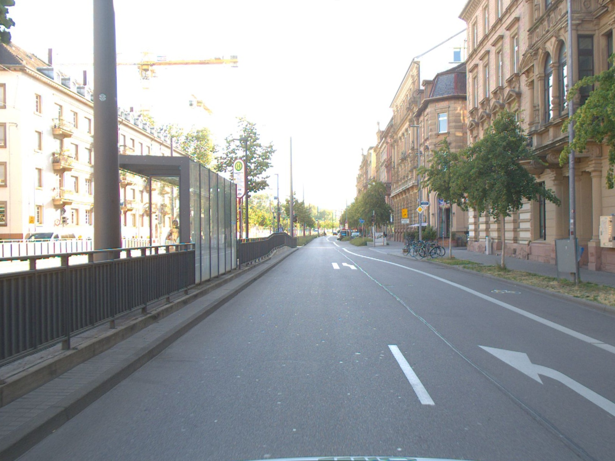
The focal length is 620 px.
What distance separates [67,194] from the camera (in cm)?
6232

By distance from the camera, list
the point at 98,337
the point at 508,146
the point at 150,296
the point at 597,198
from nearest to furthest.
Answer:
the point at 98,337
the point at 150,296
the point at 597,198
the point at 508,146

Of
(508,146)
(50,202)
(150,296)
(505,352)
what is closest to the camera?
(505,352)

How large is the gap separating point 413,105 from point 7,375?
6468 cm

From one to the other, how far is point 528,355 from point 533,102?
23.7 m

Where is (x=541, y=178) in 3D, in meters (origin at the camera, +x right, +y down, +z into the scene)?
(10.68, -2.26, 27.84)

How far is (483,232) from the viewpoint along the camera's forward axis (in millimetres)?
39309

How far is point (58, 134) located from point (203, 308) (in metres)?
53.6

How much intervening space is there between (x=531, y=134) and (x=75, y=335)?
22.8 metres

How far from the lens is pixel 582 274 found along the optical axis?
19.9m

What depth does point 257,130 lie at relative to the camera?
26.0 m

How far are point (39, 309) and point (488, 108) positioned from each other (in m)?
35.2

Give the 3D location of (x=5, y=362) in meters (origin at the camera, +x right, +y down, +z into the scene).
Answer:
(-2.51, 1.04, 5.28)

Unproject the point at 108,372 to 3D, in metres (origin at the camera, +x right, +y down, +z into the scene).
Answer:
(-1.97, 1.35, 6.28)

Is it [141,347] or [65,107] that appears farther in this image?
[65,107]

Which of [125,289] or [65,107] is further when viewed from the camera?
[65,107]

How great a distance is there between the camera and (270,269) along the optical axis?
2422 centimetres

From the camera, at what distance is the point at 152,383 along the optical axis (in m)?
6.37

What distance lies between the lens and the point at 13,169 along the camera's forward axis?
53.2 meters

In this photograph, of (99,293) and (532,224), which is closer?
(99,293)

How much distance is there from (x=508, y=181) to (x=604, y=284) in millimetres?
6514

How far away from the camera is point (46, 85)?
58212 mm

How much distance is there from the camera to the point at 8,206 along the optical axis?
53124mm
